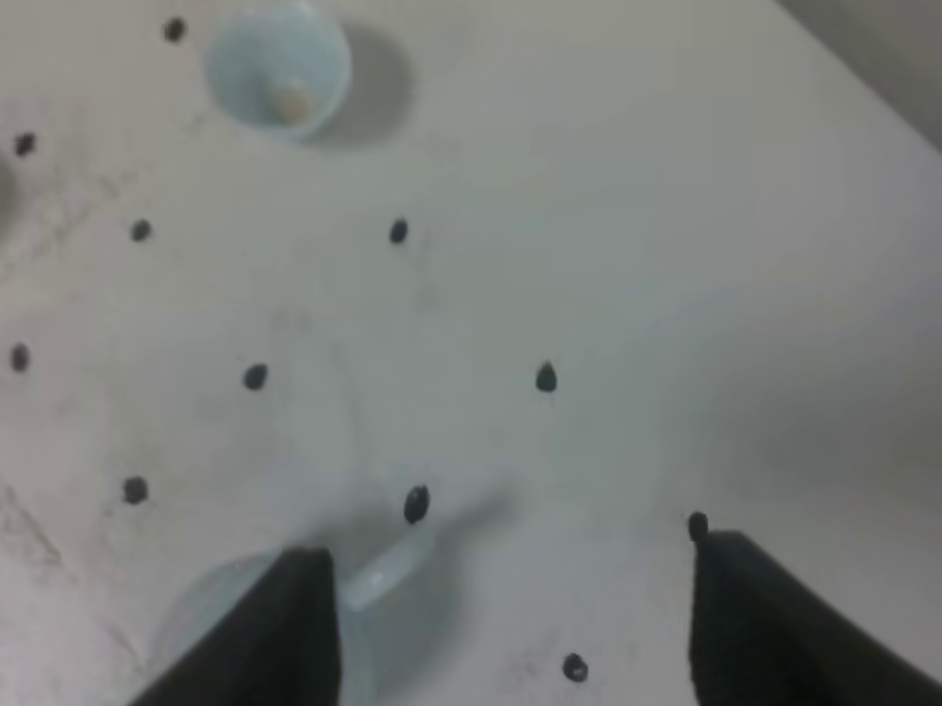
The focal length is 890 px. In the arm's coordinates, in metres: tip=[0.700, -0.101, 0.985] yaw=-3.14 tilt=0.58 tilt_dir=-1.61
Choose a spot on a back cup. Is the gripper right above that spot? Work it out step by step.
Back cup: pixel (277, 66)
Where the gripper would land: (444, 539)
Error right in the image ~ -0.067 m
Error up in the image ~ 0.182 m
Image right, in the arm's axes = (cos(yaw), sin(yaw)) = (cos(-3.14), sin(-3.14)) = (-1.000, -0.002)
Image up, in the arm's axes = (-sin(yaw), cos(yaw)) = (0.002, -1.000)
Move = error right * image right + error up * image up = -0.067 * (-1.000, -0.002) + 0.182 * (0.002, -1.000) = (0.067, -0.182) m
New position = tip + move = (0.700, -0.101) + (0.067, -0.182) = (0.767, -0.283) m
Length of the move = sqrt(0.067**2 + (-0.182)**2) = 0.194 m
Lined up (within 0.02 m)? 0.194 >= 0.02, so no
